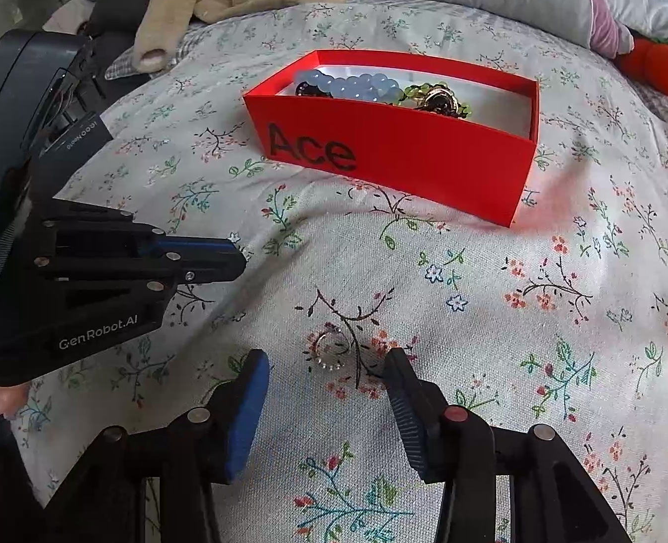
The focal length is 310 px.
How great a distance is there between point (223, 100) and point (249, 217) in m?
0.201

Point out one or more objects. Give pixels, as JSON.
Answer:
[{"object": "beaded ring", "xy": [329, 351]}]

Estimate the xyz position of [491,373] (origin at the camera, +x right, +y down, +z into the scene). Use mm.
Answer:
(68, 43, 115)

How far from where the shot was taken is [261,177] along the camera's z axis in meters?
0.206

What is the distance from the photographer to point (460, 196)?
0.507 ft

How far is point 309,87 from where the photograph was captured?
176mm

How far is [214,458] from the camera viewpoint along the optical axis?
0.202 ft

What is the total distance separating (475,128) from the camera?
0.381 ft

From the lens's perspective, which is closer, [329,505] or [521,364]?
[329,505]

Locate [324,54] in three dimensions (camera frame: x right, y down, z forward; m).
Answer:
(-0.007, -0.179, 0.207)

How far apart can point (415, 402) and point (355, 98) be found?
16.3 centimetres

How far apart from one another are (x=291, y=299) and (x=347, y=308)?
27 millimetres

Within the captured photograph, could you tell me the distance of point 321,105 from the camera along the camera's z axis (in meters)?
0.152

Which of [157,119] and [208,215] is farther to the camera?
[157,119]

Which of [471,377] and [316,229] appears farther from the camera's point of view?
[316,229]

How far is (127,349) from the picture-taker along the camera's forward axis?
0.140 m

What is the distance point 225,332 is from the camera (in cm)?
13.8

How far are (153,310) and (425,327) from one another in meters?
0.111
